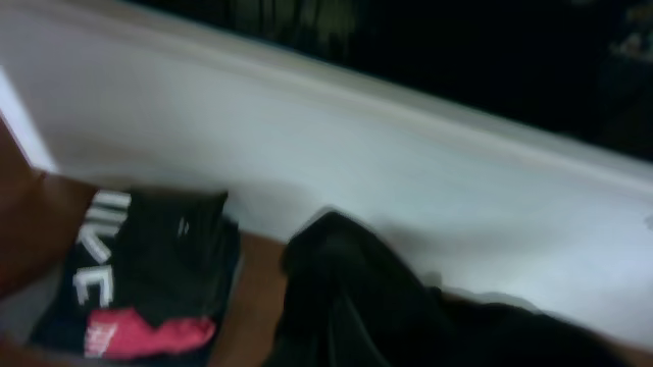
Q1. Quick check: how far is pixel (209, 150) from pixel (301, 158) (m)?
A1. 0.161 m

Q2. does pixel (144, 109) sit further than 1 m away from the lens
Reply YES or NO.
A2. NO

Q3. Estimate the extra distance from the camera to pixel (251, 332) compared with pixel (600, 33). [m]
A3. 0.118 m

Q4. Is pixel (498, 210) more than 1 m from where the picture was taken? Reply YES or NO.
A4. NO

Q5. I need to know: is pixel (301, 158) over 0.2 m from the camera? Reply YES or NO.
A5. YES

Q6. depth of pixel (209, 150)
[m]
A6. 0.565 m

